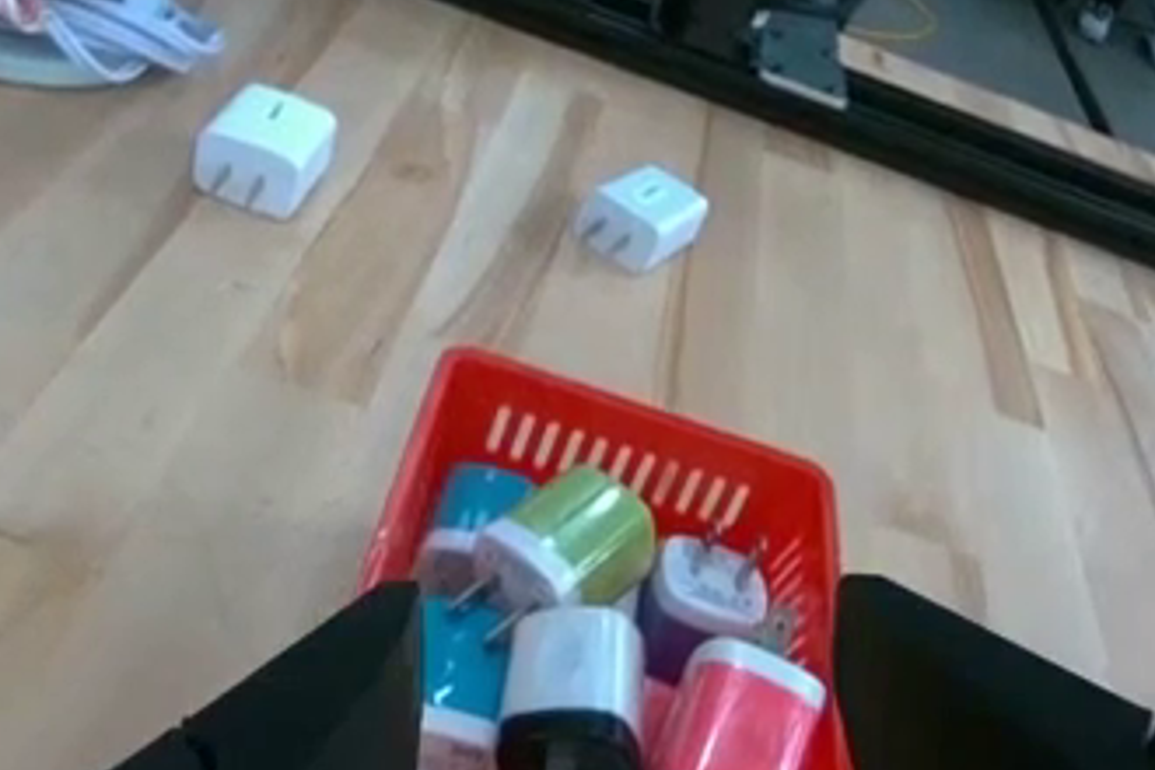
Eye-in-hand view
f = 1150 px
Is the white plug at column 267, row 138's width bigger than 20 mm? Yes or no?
Yes
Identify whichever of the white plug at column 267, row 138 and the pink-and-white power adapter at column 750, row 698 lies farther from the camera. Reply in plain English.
The white plug is more distant.
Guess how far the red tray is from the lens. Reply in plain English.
The camera is 313 mm from the red tray.
